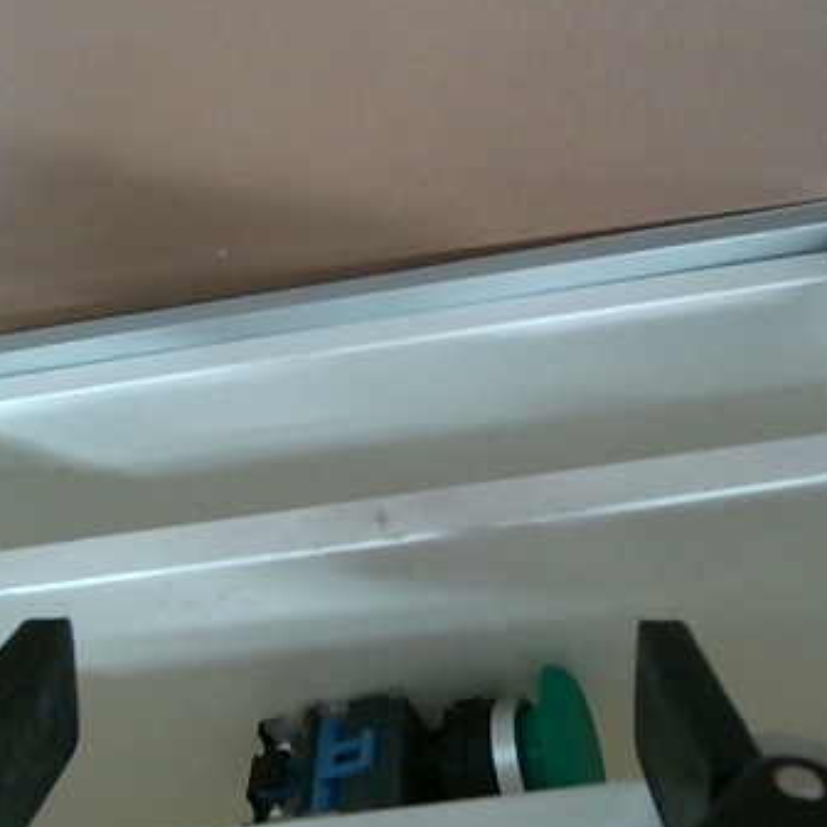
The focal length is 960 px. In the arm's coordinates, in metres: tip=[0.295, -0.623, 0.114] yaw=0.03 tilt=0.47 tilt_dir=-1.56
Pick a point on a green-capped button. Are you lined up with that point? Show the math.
Green-capped button: at (434, 744)
Spot straight below the gripper: (356, 676)
Error right in the image ~ 0.013 m
Error up in the image ~ -0.056 m
Image right, in the arm's axes = (cos(yaw), sin(yaw)) = (cos(0.03), sin(0.03)) = (1.000, 0.030)
Image up, in the arm's axes = (-sin(yaw), cos(yaw)) = (-0.030, 1.000)
Move = error right * image right + error up * image up = 0.013 * (1.000, 0.030) + (-0.056) * (-0.030, 1.000) = (0.015, -0.056) m
New position = tip + move = (0.295, -0.623) + (0.015, -0.056) = (0.310, -0.679) m
Distance to move = sqrt(0.015**2 + (-0.056)**2) = 0.058 m
Lined up (within 0.02 m)? 0.058 >= 0.02, so no
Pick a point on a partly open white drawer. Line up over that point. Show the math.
Partly open white drawer: at (409, 552)
Spot straight below the gripper: (356, 676)
Error right in the image ~ 0.009 m
Error up in the image ~ 0.000 m
Image right, in the arm's axes = (cos(yaw), sin(yaw)) = (cos(0.03), sin(0.03)) = (1.000, 0.030)
Image up, in the arm's axes = (-sin(yaw), cos(yaw)) = (-0.030, 1.000)
Move = error right * image right + error up * image up = 0.009 * (1.000, 0.030) + 0.000 * (-0.030, 1.000) = (0.009, 0.000) m
New position = tip + move = (0.295, -0.623) + (0.009, 0.000) = (0.304, -0.623) m
Distance to move = sqrt(0.009**2 + 0.000**2) = 0.009 m
Lined up before moving (within 0.02 m)? 0.009 < 0.02, so yes
